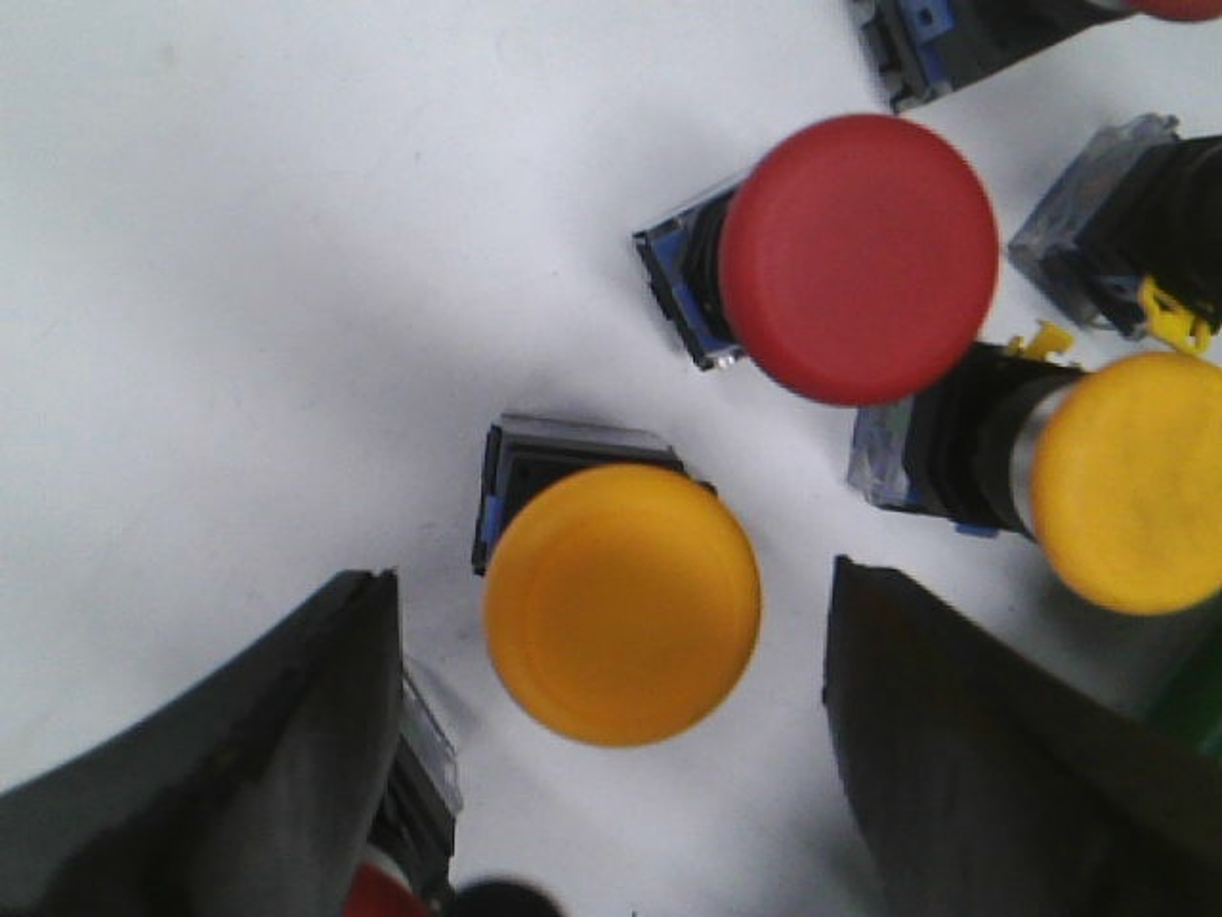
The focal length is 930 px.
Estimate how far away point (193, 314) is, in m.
0.184
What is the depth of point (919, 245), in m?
0.125
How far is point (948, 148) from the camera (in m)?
0.125
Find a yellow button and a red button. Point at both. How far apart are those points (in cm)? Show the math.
Yellow button: pixel (621, 600), depth: about 12.5 cm
Red button: pixel (860, 256), depth: about 12.4 cm
Offset in the image plane: about 5.5 cm
Depth offset = 12.5 - 12.4 = 0.1 cm
Distance = sqrt(offset in the image plane^2 + depth offset^2) = sqrt(5.5^2 + 0.1^2) = 5.5 cm
